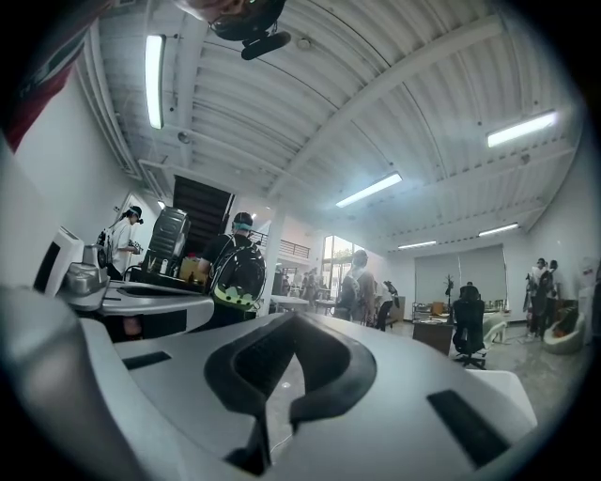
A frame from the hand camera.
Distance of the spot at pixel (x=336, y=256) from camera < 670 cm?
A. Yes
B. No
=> A
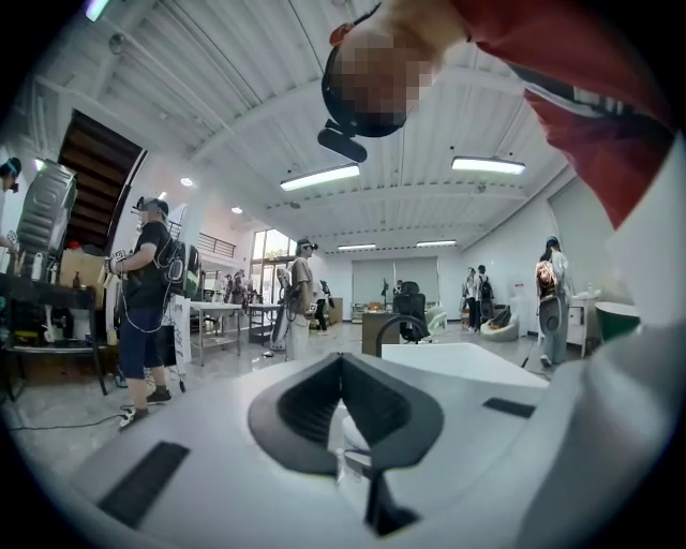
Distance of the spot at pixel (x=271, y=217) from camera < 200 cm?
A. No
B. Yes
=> A
